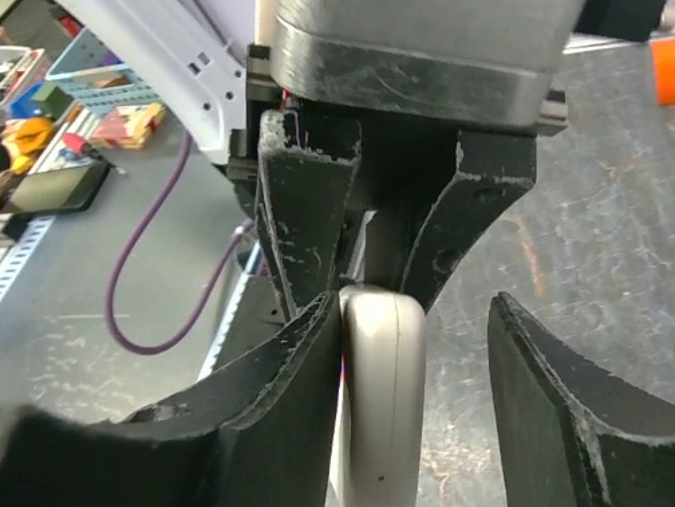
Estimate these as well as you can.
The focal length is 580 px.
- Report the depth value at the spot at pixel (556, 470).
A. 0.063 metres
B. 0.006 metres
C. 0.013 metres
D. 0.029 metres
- A
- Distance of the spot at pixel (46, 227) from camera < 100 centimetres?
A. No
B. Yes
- B
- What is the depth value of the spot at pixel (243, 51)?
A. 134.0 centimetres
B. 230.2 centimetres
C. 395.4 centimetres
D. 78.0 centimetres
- D
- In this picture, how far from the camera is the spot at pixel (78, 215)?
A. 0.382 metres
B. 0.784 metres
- B
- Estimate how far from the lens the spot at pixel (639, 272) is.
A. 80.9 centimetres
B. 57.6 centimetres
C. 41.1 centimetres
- C
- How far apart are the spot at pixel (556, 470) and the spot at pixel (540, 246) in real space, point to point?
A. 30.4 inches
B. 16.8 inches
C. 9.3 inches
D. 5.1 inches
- B
